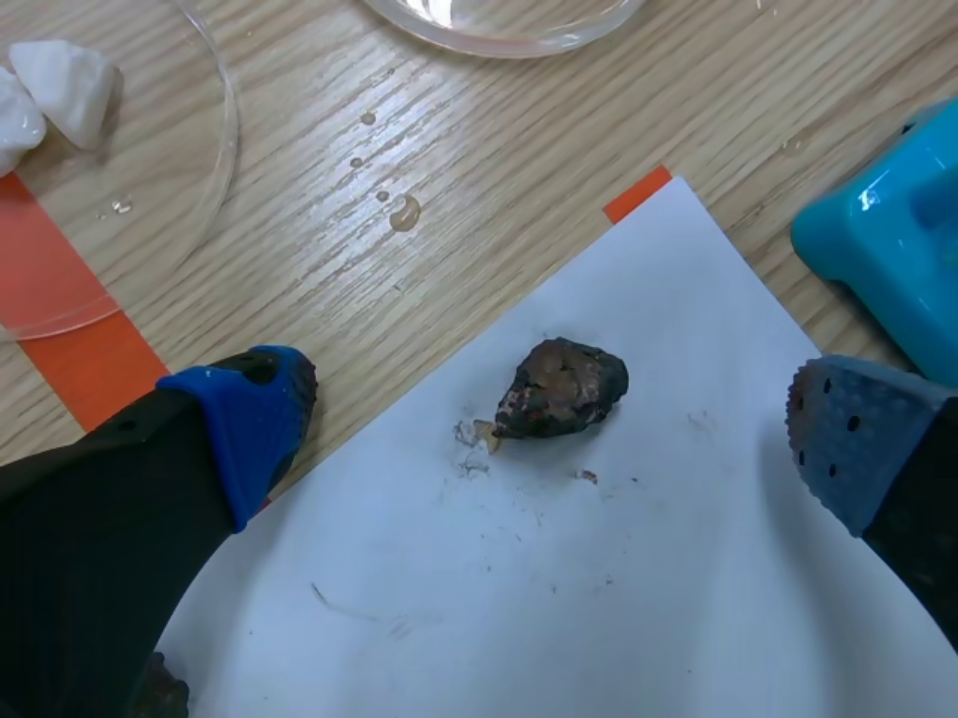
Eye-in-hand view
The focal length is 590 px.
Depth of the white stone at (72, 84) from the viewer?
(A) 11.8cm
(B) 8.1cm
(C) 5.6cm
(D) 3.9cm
(A) 11.8cm
